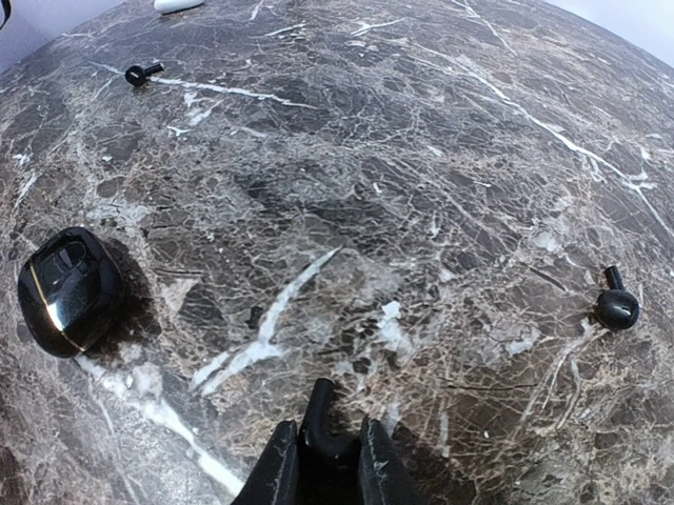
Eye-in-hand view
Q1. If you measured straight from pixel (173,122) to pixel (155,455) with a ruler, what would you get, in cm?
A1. 17.7

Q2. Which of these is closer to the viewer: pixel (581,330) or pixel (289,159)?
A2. pixel (581,330)

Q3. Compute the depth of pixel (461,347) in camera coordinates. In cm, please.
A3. 11.2

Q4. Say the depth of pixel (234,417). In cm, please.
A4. 10.2

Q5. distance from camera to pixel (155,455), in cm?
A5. 9.4

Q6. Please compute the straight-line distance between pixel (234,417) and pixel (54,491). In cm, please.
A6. 7.8

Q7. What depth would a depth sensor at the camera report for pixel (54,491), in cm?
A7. 8.2

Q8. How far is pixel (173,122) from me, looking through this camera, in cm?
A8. 19.3

